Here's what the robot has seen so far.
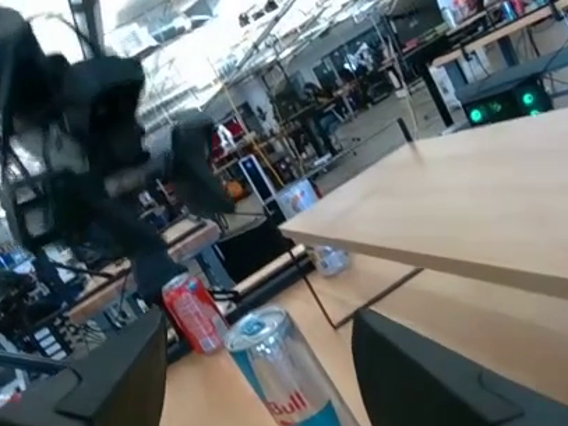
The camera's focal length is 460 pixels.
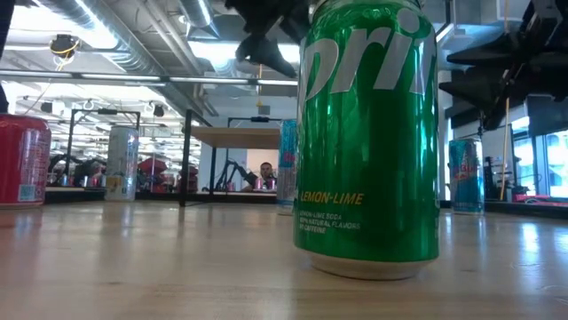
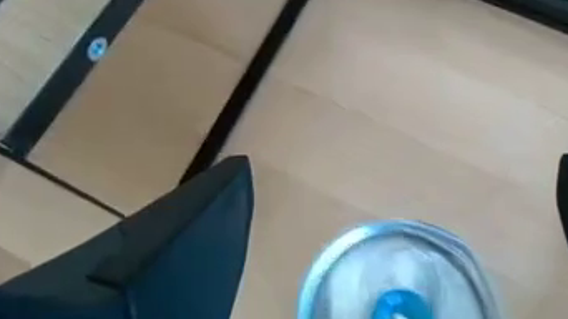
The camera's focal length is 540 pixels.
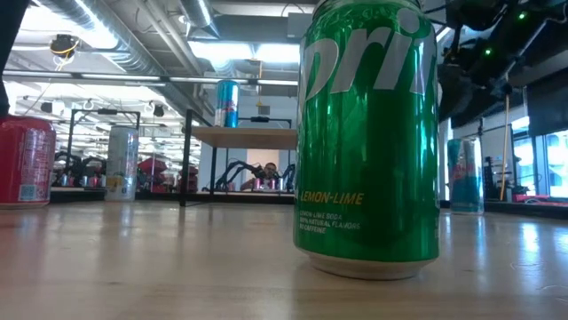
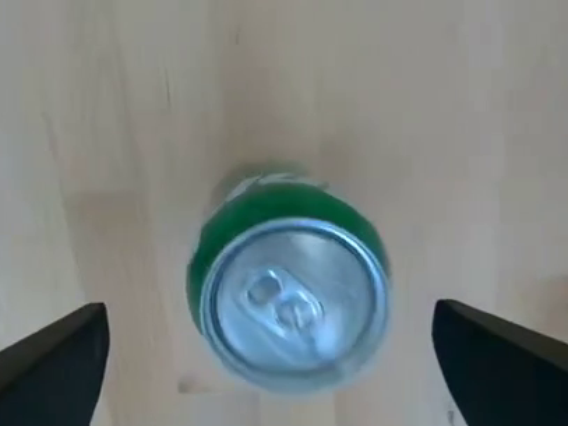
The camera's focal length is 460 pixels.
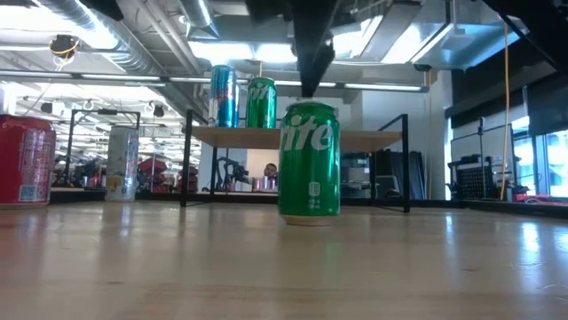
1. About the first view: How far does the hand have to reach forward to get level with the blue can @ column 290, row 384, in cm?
Approx. 17.0 cm.
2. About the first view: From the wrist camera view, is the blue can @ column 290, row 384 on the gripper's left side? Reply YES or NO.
NO.
